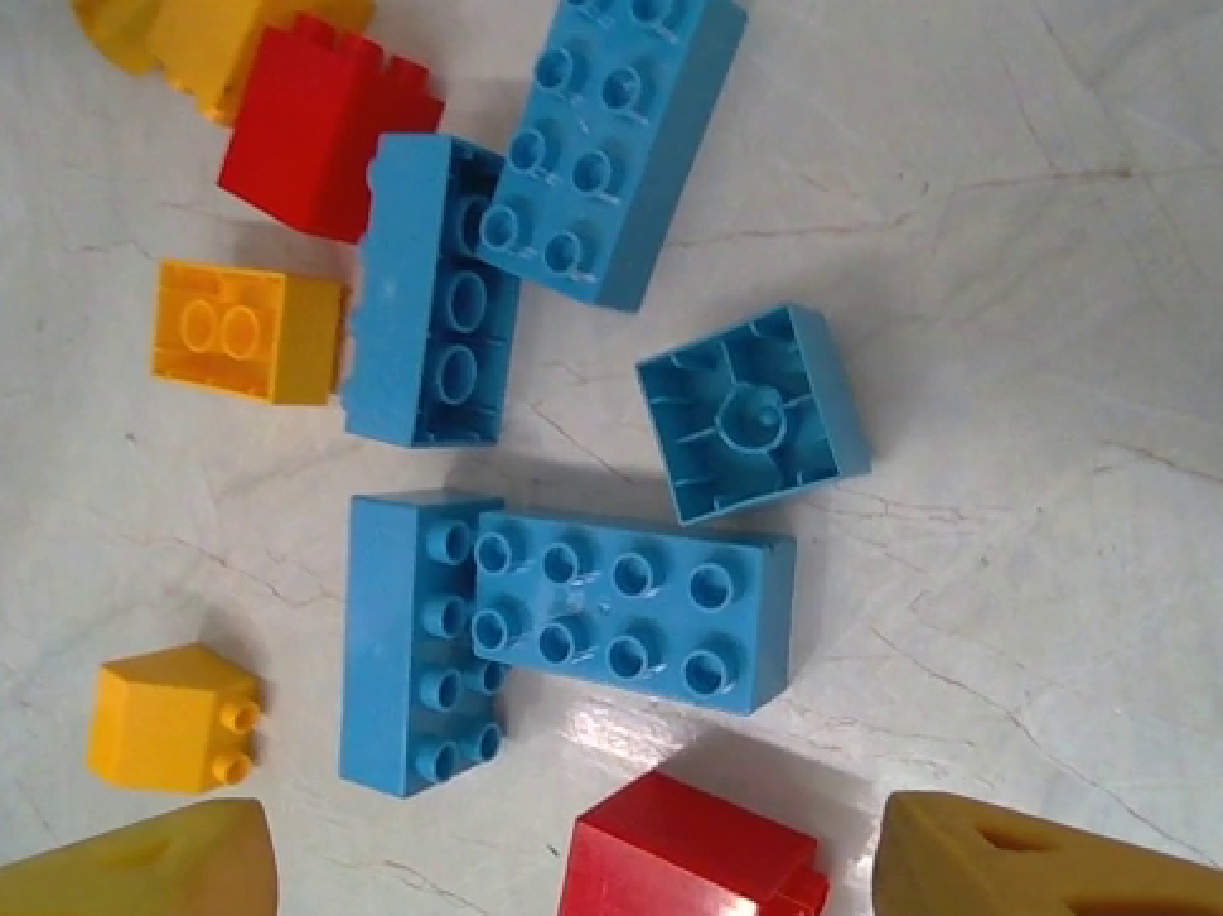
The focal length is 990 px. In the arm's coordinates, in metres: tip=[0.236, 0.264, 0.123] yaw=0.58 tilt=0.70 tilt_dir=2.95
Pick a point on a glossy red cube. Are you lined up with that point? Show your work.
Glossy red cube: pixel (682, 909)
Going straight down, the gripper lands at: (870, 662)
Gap right in the picture: about -0.026 m
Gap up in the picture: about -0.042 m
Picture right, in the arm's axes = (cos(yaw), sin(yaw)) = (cos(0.58), sin(0.58)) = (0.836, 0.548)
Picture up, in the arm's axes = (-sin(yaw), cos(yaw)) = (-0.548, 0.836)
Move = gap right * picture right + gap up * picture up = -0.026 * (0.836, 0.548) + (-0.042) * (-0.548, 0.836) = (0.001, -0.049) m
Target = tip + move = (0.236, 0.264) + (0.001, -0.049) = (0.237, 0.215) m
Length of the move = sqrt(0.001^2 + (-0.049)^2) = 0.049 m
Lined up (within 0.02 m)? 0.049 >= 0.02, so no
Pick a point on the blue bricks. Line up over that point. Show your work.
Blue bricks: pixel (568, 614)
Going straight down, the gripper lands at: (870, 662)
Gap right in the picture: about -0.055 m
Gap up in the picture: about 0.009 m
Picture right, in the arm's axes = (cos(yaw), sin(yaw)) = (cos(0.58), sin(0.58)) = (0.836, 0.548)
Picture up, in the arm's axes = (-sin(yaw), cos(yaw)) = (-0.548, 0.836)
Move = gap right * picture right + gap up * picture up = -0.055 * (0.836, 0.548) + 0.009 * (-0.548, 0.836) = (-0.051, -0.023) m
Target = tip + move = (0.236, 0.264) + (-0.051, -0.023) = (0.185, 0.241) m
Length of the move = sqrt((-0.051)^2 + (-0.023)^2) = 0.056 m
Already lined up (within 0.02 m)? 0.056 >= 0.02, so no
